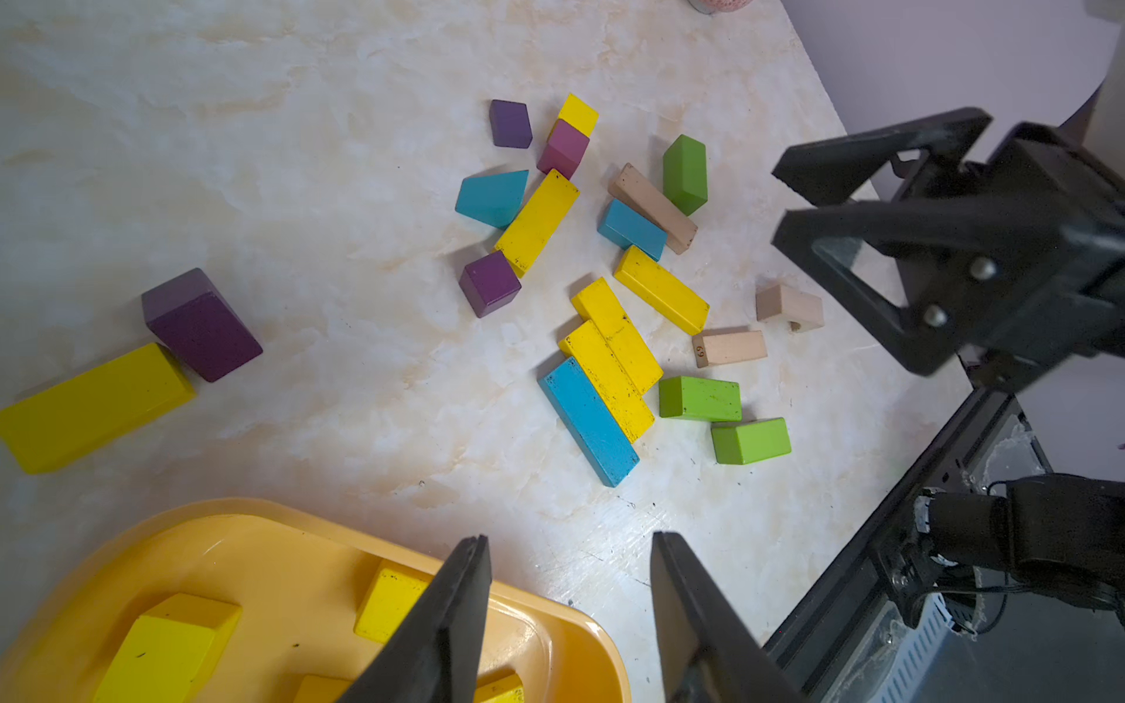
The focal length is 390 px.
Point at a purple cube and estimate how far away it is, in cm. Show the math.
Position in the image: (490, 284)
Opposite edges: (477, 260), (502, 306)
Size in pixels = sqrt((502 - 477)^2 + (306 - 260)^2) = 52 px
Real size: about 3.3 cm
Depth = focal length * real size / size in pixels = 390 * 3.3 / 52 = 24.8 cm
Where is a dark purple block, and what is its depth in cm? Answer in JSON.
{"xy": [510, 120], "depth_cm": 31.9}
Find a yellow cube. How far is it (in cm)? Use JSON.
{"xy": [173, 645], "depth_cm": 16.4}
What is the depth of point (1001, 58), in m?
0.498
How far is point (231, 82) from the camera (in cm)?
25.5
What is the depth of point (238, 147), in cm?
24.8
